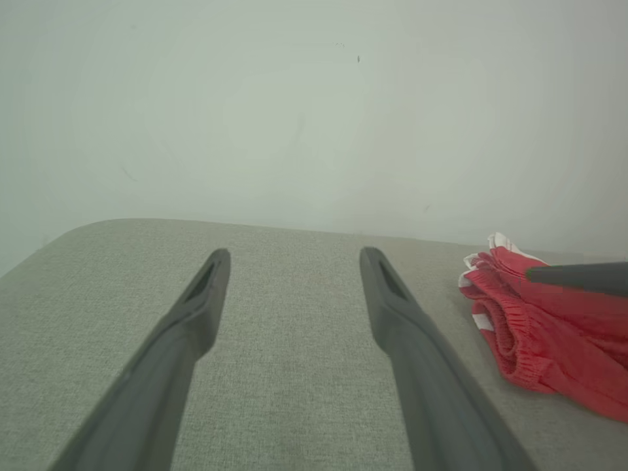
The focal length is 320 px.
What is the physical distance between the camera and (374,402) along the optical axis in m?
0.218

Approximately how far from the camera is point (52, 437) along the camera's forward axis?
16.9 centimetres

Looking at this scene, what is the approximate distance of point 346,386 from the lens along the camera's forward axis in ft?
0.739

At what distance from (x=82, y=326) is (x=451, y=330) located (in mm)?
323

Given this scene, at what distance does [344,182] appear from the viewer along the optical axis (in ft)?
2.003

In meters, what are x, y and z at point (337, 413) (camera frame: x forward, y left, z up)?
(0.208, -0.016, -0.119)

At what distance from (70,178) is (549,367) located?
0.736 metres

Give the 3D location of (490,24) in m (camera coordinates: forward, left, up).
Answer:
(0.522, -0.281, 0.337)

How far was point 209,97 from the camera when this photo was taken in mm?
530

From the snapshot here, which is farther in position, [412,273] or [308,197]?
[308,197]

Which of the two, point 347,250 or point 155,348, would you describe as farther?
point 347,250

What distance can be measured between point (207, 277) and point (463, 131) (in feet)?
2.019

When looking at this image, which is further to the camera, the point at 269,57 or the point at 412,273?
the point at 269,57

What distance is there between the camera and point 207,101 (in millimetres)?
532

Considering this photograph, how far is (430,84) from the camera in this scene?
552 mm

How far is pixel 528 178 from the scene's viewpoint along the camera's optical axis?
24.96 inches

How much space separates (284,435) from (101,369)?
140 mm
